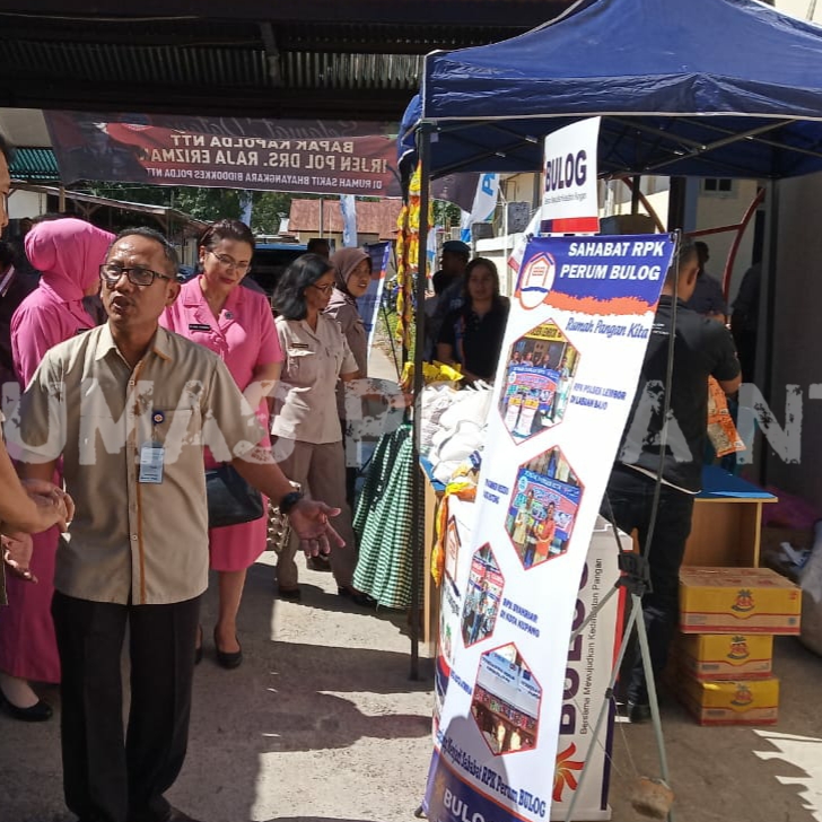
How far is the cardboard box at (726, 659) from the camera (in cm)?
369.7
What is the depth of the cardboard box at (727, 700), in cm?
368.2
